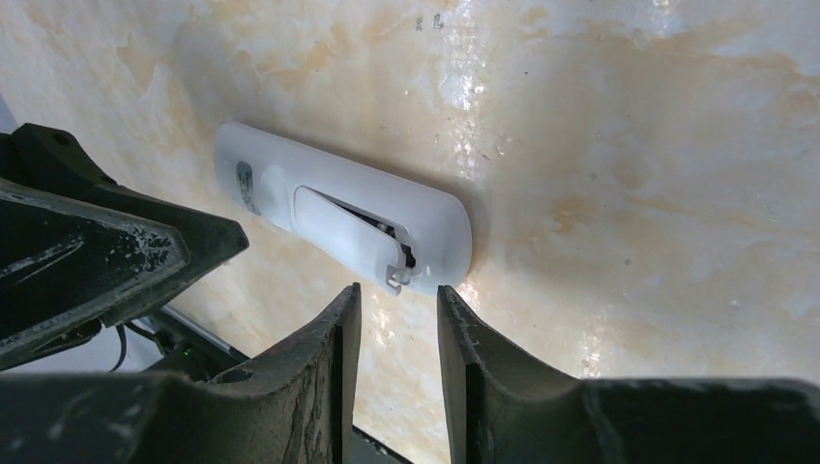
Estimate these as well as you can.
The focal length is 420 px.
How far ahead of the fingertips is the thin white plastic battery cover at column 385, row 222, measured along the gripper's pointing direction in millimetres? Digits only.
24

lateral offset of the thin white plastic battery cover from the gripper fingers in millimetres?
left: 5

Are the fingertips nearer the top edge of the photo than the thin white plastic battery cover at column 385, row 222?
no

